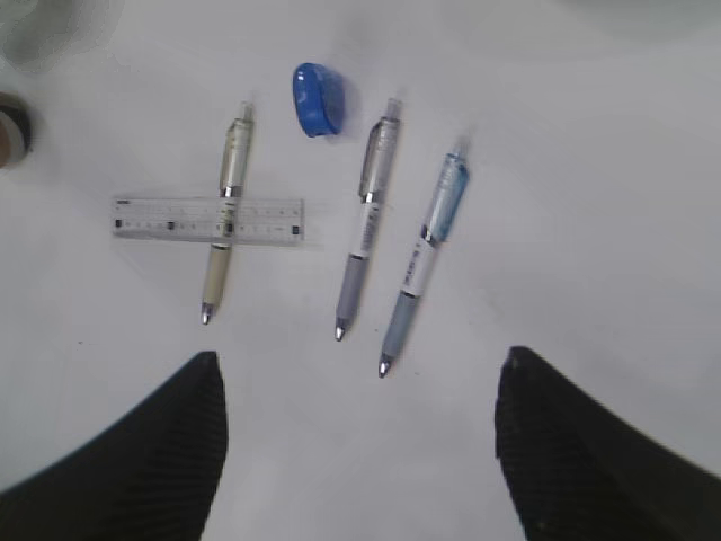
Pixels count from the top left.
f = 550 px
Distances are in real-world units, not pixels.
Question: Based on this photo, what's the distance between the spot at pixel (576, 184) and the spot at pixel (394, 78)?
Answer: 12.1 cm

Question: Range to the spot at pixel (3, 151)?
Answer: 40.6 cm

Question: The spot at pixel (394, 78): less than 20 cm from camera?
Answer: No

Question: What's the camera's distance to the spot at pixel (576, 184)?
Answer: 30.1 cm

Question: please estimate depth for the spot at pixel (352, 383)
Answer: 35.3 cm

